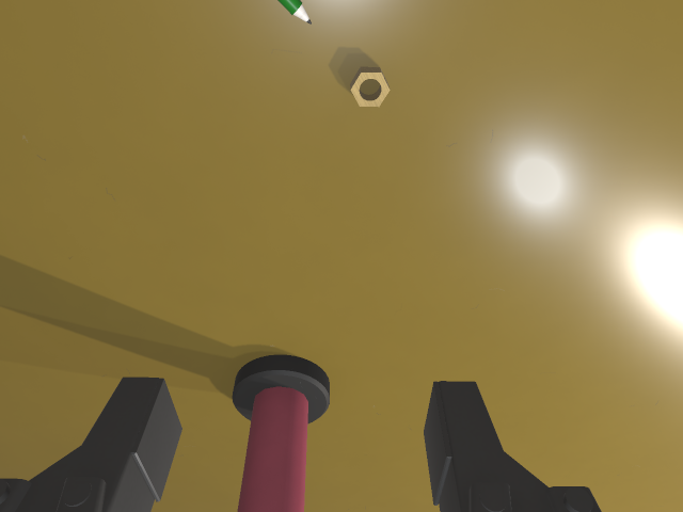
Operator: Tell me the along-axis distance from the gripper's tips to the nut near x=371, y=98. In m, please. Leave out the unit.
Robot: 0.202
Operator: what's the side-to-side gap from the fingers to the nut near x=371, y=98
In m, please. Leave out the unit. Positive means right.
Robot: 0.025
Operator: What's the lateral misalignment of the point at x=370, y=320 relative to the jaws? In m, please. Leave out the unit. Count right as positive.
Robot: 0.032
